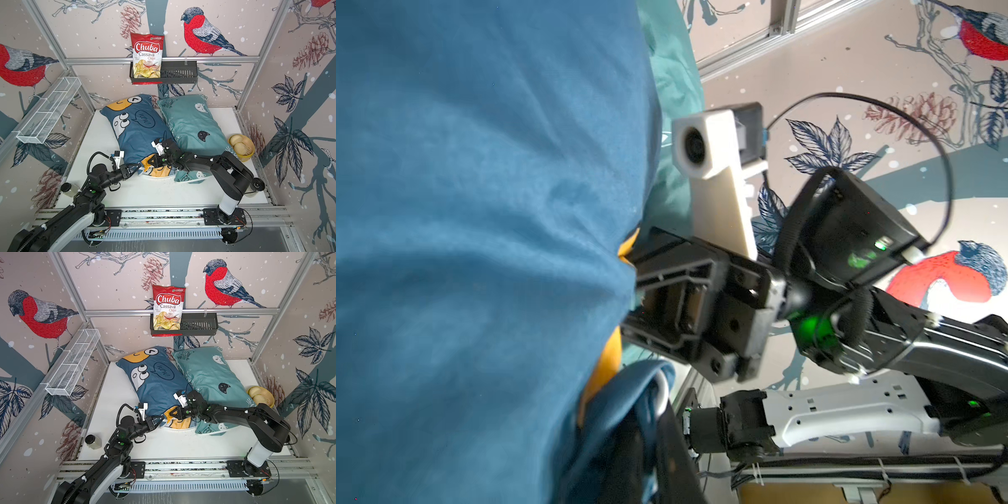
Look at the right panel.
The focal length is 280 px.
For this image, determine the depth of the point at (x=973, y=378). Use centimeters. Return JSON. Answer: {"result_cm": 29.4}
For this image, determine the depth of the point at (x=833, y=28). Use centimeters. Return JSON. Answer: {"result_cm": 75.5}
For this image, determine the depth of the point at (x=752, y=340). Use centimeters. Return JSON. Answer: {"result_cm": 16.3}
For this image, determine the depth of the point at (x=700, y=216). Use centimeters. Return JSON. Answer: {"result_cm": 19.7}
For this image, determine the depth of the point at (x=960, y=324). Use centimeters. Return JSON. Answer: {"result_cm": 30.8}
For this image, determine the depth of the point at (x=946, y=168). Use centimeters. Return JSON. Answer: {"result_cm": 67.5}
